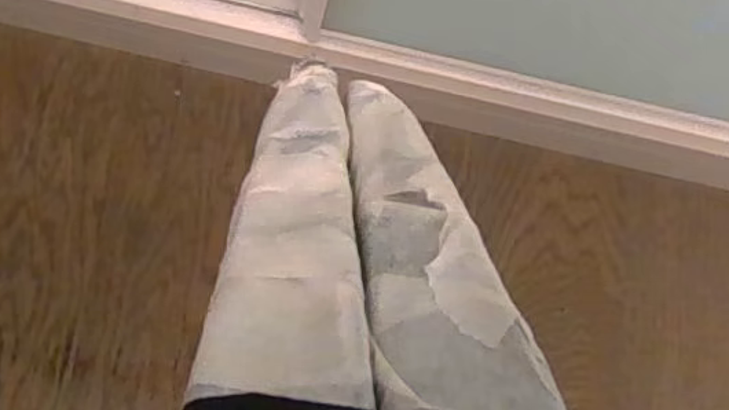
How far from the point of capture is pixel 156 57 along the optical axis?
28.58 inches

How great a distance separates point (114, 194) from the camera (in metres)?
0.684

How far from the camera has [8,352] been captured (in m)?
0.631

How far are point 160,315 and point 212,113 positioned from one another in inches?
6.76

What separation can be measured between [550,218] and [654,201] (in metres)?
0.093

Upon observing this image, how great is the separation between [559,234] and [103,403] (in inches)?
15.08

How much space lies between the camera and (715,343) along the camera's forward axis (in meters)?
0.751

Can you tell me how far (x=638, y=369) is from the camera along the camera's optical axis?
0.731m

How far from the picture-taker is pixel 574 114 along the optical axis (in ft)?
2.348

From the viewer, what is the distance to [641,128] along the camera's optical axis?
0.720 metres

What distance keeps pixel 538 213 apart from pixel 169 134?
1.011ft

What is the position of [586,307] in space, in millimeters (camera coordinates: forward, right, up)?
(736, 172, -80)

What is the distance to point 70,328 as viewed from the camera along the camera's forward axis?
2.117ft

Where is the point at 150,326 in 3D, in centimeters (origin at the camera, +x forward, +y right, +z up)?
(65.7, -16.1, -9.1)

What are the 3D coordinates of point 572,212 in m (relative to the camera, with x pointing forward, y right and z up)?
(0.759, 0.168, -0.005)

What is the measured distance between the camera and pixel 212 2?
680mm

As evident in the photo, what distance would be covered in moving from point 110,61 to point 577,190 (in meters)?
0.403

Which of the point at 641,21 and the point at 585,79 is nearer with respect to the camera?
the point at 641,21

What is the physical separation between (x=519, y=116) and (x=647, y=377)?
8.89 inches
